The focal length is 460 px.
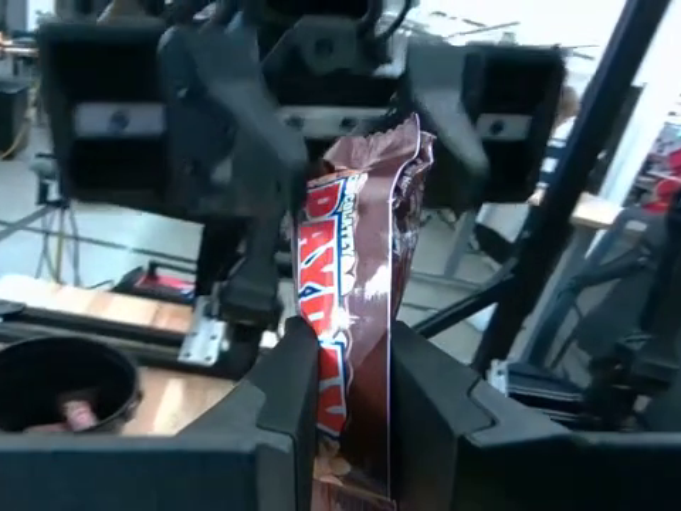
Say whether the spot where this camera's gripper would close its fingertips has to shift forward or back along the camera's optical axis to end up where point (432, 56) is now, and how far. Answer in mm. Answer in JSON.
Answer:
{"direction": "forward", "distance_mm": 48}

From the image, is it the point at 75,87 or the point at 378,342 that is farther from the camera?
the point at 75,87

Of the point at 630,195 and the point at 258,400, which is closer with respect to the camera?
the point at 258,400

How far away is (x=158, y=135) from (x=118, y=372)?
38.1 cm

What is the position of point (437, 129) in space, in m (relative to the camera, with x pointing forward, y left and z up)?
(0.125, -0.026, 0.034)

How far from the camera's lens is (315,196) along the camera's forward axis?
4.14 inches

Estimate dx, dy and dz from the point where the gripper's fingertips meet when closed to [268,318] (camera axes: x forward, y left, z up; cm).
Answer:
(48.8, 9.6, -6.3)

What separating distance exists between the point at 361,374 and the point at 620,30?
61.0 centimetres

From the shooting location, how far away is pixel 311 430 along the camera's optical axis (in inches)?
2.96

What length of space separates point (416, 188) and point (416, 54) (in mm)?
76

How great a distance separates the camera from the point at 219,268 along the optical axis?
840mm

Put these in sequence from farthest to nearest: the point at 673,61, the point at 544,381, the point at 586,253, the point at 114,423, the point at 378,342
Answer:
the point at 673,61, the point at 586,253, the point at 544,381, the point at 114,423, the point at 378,342

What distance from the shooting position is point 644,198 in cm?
423.0

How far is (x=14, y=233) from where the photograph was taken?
8.750 ft

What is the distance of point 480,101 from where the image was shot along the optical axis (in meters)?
0.181

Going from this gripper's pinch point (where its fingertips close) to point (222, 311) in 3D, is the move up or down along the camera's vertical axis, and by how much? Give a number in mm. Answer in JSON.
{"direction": "down", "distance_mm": 54}

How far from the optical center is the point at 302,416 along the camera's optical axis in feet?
0.209

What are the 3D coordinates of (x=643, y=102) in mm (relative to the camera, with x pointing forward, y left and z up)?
(3688, -2307, 1166)

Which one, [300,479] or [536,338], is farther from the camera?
[536,338]

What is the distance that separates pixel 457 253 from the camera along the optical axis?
3.932m

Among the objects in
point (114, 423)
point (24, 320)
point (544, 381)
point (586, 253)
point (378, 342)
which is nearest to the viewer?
point (378, 342)

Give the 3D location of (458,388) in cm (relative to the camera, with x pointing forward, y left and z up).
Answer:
(7.3, -1.8, -2.1)

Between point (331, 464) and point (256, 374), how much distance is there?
1.04 inches

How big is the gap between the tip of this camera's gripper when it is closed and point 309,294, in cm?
1.9

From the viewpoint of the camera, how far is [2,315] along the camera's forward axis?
604 mm

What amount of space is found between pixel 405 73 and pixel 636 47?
516mm

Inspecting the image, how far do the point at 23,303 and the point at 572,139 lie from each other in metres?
0.779
